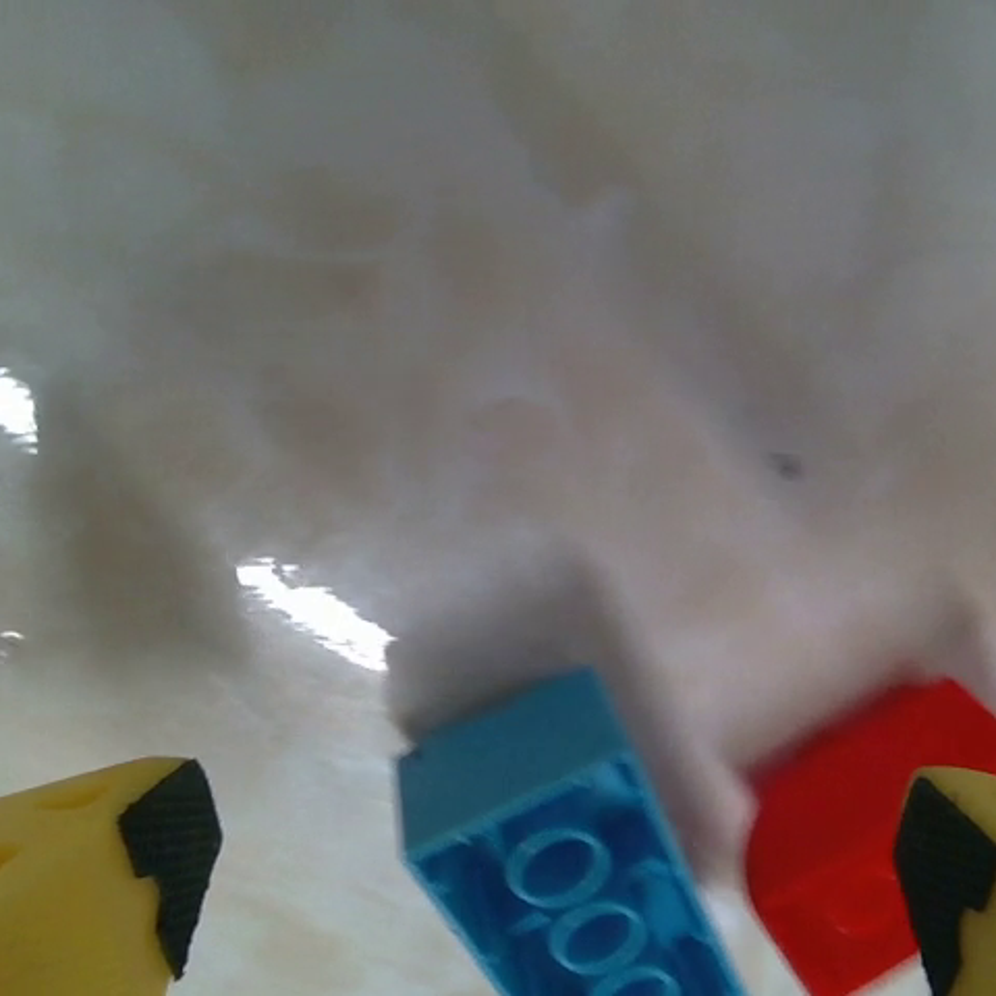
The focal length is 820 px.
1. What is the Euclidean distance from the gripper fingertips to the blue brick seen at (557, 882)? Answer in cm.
2.6 centimeters
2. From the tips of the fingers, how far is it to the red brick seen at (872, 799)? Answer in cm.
5.9 centimeters
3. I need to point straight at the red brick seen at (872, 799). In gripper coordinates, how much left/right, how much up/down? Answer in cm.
4.9 centimeters to the right, then 2.3 centimeters down
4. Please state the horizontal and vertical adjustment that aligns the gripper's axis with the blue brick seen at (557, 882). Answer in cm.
0.1 centimeters to the right, then 2.4 centimeters down
